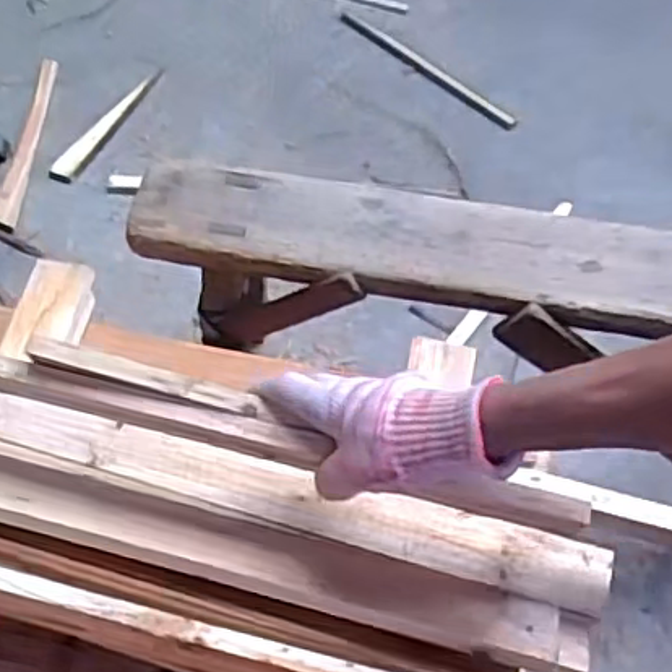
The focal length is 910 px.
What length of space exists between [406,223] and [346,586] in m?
0.592

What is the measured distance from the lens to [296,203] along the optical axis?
1119mm

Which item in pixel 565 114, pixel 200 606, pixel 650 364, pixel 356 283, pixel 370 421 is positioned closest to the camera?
pixel 650 364

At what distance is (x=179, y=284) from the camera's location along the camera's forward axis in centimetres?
158.8

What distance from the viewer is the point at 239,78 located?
1.856 metres

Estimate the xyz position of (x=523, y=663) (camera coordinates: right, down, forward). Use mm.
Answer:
(121, 212, 583)

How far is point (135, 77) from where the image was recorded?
74.31 inches

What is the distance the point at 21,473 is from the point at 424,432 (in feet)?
1.019

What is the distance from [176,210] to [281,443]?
598 millimetres

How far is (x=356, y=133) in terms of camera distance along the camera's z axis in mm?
1784

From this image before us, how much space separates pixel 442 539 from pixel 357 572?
74 millimetres

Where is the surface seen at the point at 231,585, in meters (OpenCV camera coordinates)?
(-0.071, 0.170, 0.605)

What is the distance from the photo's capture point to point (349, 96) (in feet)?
6.029

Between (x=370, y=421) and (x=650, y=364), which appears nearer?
(x=650, y=364)

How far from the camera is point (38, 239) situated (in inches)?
64.07

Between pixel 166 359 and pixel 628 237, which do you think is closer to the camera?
pixel 166 359

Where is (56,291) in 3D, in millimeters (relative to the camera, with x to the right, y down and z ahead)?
(-244, -39, 778)

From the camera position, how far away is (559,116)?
1802 millimetres

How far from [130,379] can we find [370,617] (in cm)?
22.4

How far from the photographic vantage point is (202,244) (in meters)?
1.095

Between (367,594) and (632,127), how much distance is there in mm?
1463

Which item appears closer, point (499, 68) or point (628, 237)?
point (628, 237)

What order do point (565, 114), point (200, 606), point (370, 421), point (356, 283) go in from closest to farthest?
point (370, 421), point (200, 606), point (356, 283), point (565, 114)
